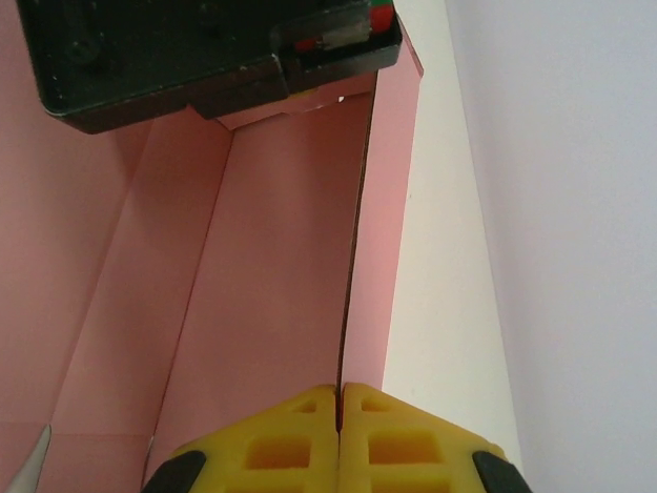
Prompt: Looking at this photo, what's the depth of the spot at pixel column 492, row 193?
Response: about 0.509 meters

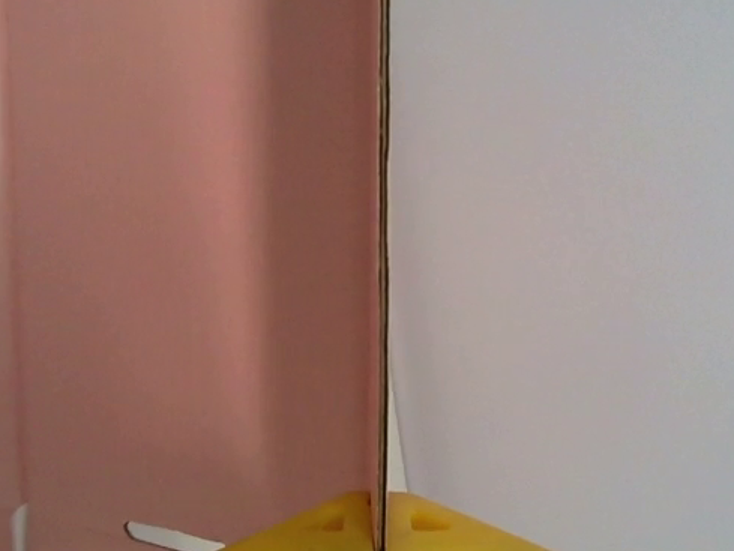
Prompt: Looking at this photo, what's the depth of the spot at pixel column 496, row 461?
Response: about 0.503 meters

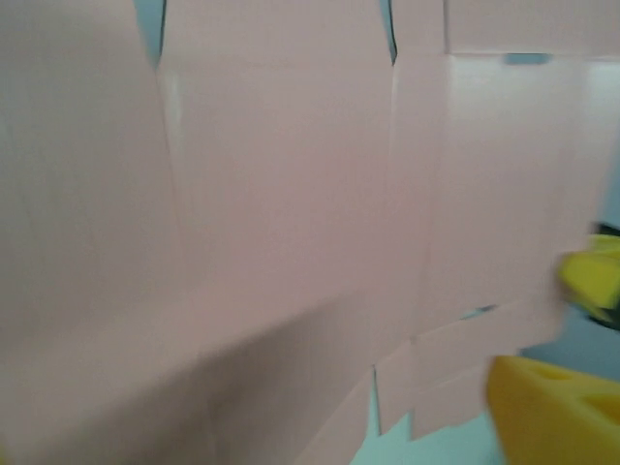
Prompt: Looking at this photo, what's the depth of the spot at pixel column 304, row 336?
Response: about 0.155 meters

